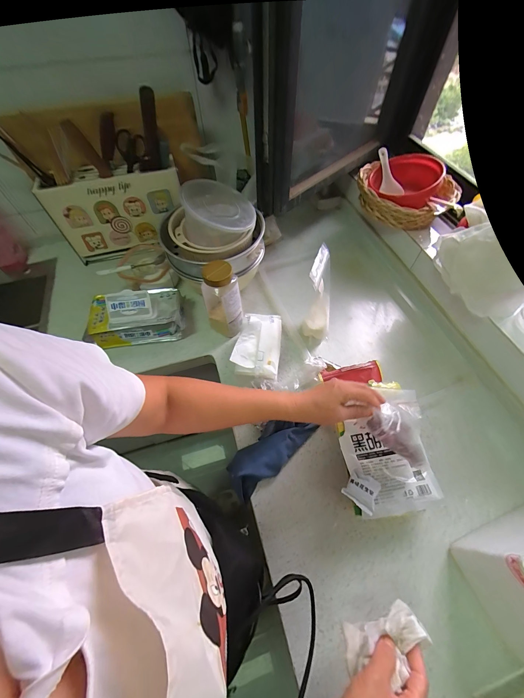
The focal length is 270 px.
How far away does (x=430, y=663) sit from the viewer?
0.400 m

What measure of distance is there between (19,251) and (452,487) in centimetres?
130.5

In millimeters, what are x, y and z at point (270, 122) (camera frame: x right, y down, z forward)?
(18, -494, 585)

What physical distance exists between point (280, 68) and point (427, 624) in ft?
3.236

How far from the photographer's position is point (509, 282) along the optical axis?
0.523m

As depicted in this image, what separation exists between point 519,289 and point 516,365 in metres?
0.157

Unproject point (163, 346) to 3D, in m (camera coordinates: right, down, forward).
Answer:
(-0.255, -0.005, 0.696)

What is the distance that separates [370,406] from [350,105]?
95.1 cm

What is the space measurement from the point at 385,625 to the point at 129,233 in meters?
0.974

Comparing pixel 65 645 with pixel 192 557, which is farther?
pixel 192 557

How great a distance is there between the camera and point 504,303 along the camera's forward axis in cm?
57.6

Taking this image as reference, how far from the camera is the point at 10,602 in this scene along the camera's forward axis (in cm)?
13.2

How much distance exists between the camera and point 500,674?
0.385 meters

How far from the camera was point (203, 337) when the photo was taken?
0.711 metres

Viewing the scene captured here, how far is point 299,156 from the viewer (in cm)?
72.2

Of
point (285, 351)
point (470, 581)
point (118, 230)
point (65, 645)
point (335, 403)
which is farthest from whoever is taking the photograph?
point (118, 230)

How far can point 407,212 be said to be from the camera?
27.19 inches

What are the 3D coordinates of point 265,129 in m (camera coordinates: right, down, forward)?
(0.008, -0.486, 0.595)

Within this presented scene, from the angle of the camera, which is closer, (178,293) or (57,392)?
(57,392)

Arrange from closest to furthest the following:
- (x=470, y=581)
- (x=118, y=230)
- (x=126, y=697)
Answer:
(x=126, y=697) → (x=470, y=581) → (x=118, y=230)

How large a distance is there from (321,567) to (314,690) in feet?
0.455

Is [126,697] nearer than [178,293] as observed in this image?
Yes

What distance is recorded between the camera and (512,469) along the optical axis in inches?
20.68
